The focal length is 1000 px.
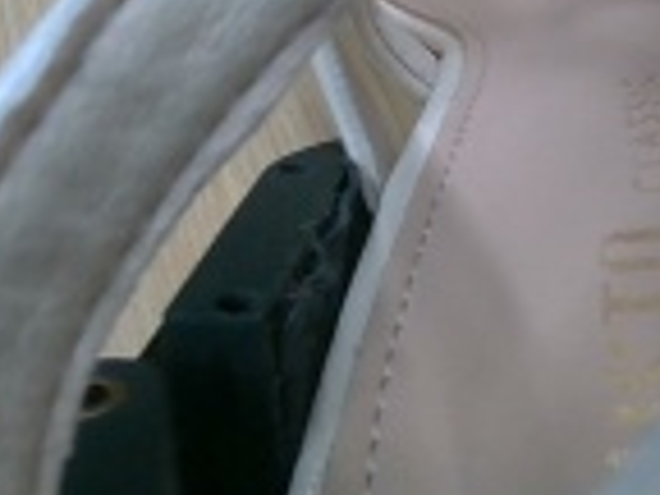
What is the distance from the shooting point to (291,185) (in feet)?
0.313

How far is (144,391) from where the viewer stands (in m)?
0.073

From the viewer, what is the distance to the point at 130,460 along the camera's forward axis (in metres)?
0.068

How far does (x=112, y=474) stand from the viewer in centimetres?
6.7

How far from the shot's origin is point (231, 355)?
0.248ft
